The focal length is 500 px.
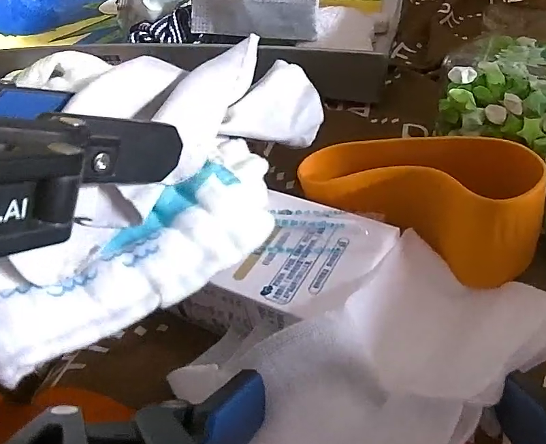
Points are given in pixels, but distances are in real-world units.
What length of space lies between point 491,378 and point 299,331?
0.062 metres

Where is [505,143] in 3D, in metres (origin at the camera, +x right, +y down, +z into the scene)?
(0.090, -0.032, 0.182)

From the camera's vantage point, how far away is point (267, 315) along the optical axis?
170 millimetres

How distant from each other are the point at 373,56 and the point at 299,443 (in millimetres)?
223

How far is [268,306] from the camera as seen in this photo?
16.8 cm

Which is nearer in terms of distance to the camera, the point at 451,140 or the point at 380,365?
the point at 380,365

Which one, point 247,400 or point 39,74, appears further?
point 39,74

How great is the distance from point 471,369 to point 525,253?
5.6 cm

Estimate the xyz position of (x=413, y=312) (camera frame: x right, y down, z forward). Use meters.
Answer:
(0.049, 0.032, 0.169)

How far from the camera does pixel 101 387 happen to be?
17.2 centimetres

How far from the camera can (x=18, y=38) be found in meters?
0.400

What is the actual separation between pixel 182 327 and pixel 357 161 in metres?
0.099

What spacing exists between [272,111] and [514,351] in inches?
5.32

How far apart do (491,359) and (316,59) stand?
0.688 ft

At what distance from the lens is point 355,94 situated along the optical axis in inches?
11.75

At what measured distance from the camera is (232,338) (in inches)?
7.39

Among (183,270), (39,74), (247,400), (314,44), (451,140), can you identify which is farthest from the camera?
(314,44)

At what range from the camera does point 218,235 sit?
0.584ft

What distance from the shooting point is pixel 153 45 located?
30.2 centimetres

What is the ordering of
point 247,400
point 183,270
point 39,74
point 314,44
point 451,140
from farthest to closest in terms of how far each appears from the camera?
point 314,44
point 39,74
point 451,140
point 183,270
point 247,400

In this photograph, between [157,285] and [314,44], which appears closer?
[157,285]

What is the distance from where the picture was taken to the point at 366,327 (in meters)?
0.157

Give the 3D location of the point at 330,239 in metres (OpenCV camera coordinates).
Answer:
(0.021, 0.006, 0.184)
